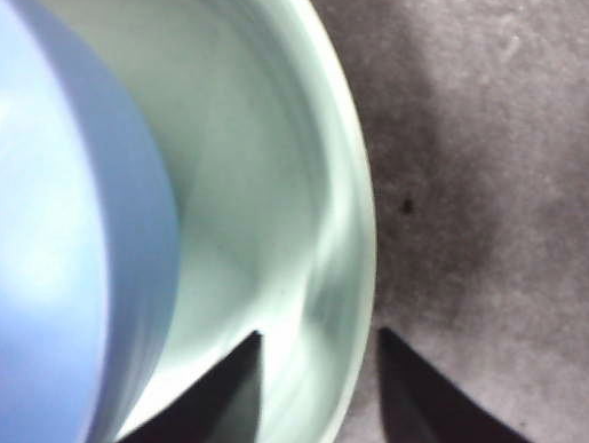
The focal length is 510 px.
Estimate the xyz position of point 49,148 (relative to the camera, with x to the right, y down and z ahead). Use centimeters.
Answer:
(-6.9, -2.1, 15.0)

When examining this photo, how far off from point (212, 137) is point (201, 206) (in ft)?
0.064

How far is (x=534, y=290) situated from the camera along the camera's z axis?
0.394ft

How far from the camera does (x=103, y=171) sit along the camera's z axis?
0.092m

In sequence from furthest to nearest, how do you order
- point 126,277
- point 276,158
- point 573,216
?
point 276,158 > point 573,216 > point 126,277

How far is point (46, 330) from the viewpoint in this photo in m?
0.154

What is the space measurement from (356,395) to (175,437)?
7.1 centimetres

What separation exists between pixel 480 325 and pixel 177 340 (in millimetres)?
84

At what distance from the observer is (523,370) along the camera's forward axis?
0.402 feet

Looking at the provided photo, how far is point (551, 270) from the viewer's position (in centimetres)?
11.8

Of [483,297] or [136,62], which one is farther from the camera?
[136,62]

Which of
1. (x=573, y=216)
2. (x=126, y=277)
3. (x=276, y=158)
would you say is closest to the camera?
(x=126, y=277)

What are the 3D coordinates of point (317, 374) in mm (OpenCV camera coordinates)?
(6, 37, 124)

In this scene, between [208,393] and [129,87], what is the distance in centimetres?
9.7

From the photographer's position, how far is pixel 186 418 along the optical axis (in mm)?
83

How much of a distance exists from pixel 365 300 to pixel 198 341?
6.1cm

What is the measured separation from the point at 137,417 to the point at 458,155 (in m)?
0.119

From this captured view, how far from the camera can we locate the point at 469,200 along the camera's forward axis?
0.404 feet

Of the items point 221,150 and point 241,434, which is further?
point 221,150

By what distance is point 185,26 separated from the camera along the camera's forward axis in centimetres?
14.4

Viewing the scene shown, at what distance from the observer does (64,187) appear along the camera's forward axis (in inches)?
5.89

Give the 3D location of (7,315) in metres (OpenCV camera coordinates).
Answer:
(-0.085, 0.028, 0.158)

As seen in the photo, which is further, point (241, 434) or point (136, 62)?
point (136, 62)
